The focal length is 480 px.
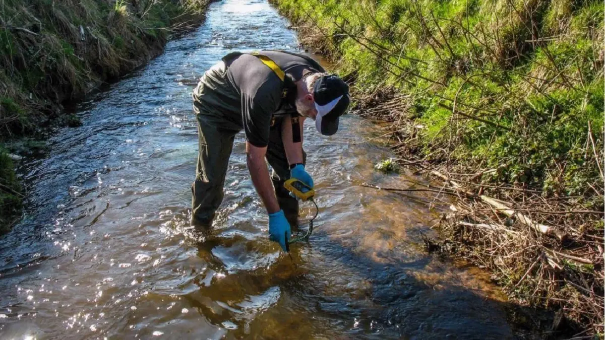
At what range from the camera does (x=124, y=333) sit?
10.3 feet

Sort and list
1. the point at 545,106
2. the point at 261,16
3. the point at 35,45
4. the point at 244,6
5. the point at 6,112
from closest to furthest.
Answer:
the point at 545,106 → the point at 6,112 → the point at 35,45 → the point at 261,16 → the point at 244,6

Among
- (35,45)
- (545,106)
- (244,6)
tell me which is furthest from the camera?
(244,6)

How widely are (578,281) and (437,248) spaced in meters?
1.09

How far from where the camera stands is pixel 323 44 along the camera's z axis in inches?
427

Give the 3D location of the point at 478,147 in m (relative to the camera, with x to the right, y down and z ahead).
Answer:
(1.84, -0.23, 4.98)

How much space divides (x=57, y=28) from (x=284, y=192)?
6238 mm

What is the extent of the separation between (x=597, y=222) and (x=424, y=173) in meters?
2.00

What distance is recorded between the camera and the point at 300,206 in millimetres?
4781

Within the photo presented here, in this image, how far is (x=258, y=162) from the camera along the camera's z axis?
3.20m

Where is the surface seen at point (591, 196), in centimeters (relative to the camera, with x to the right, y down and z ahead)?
(230, 21, 379)

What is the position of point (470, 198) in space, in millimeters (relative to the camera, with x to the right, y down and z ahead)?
(1606, 274, 4547)

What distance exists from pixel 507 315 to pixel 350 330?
1100 mm

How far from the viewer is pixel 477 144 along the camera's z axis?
507 cm

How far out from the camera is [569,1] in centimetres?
545

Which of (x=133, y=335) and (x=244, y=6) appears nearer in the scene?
(x=133, y=335)

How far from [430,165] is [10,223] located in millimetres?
4283

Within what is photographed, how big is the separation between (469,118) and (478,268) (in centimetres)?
197

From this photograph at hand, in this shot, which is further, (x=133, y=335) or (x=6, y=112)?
(x=6, y=112)

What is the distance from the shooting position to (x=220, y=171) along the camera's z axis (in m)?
3.91

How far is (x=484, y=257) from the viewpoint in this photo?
381 cm

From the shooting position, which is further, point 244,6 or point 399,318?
point 244,6

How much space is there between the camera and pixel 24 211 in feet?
15.2
